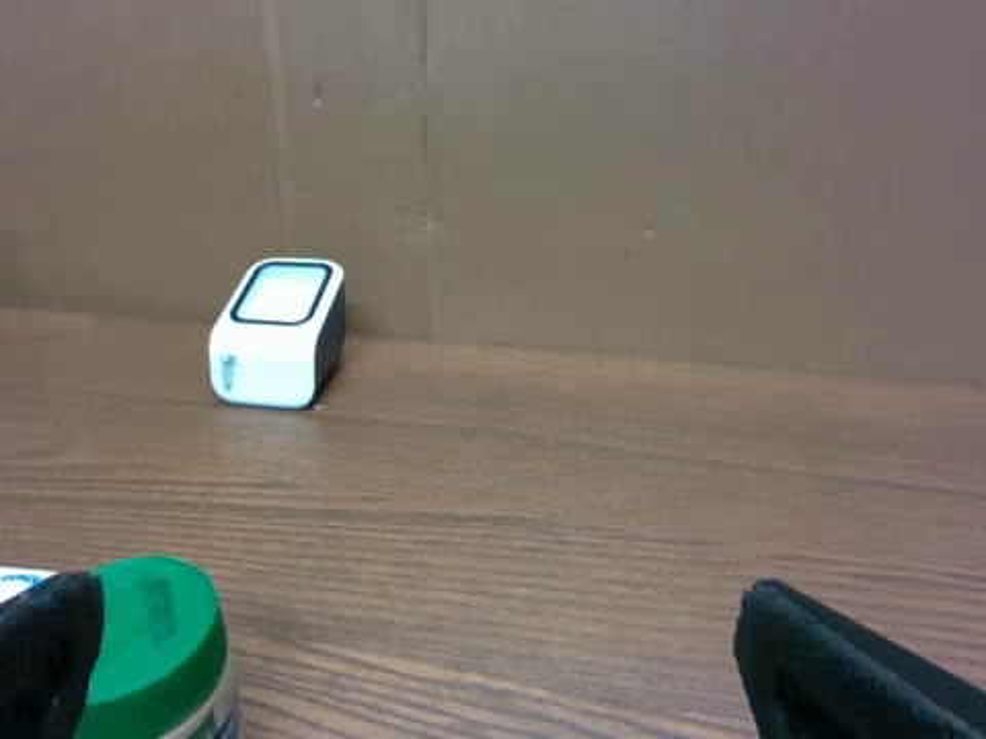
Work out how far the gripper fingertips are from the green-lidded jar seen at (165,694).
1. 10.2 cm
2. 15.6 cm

2

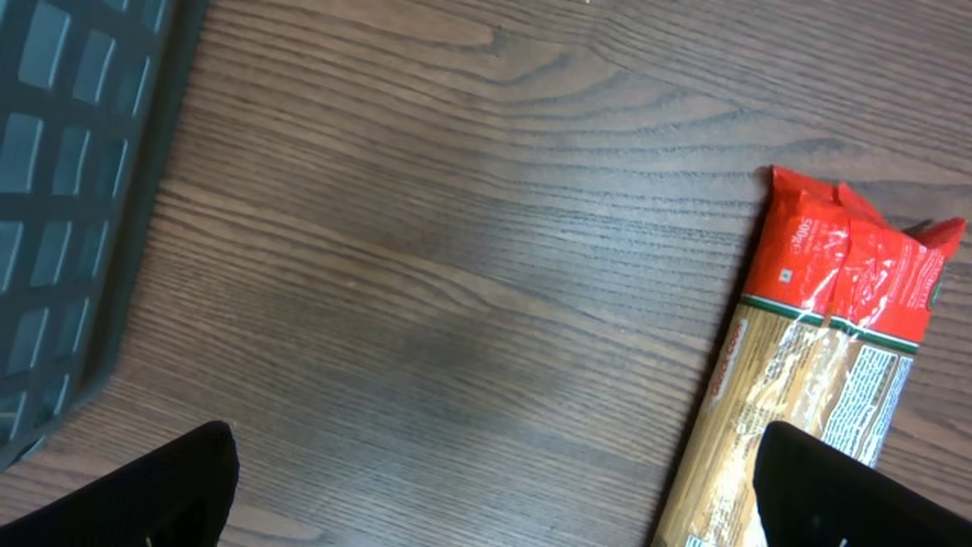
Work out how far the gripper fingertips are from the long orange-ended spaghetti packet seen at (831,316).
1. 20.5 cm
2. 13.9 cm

1

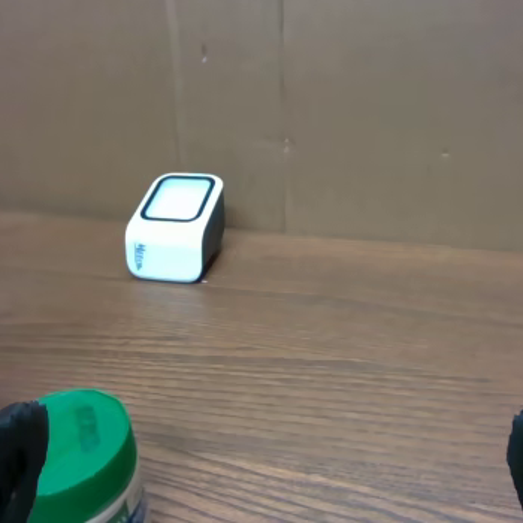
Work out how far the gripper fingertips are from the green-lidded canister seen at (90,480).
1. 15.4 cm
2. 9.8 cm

1

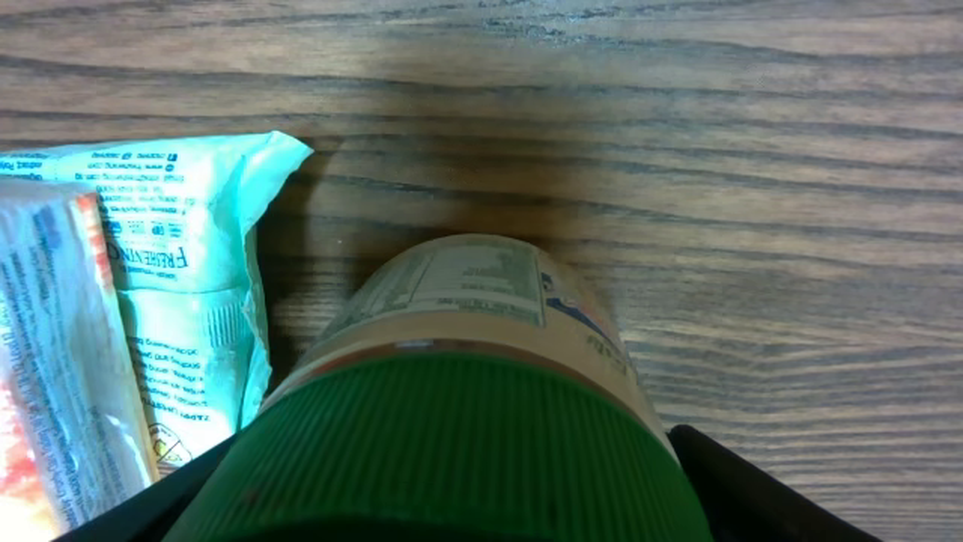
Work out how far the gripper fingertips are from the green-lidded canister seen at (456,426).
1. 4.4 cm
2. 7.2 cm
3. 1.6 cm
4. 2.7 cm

1

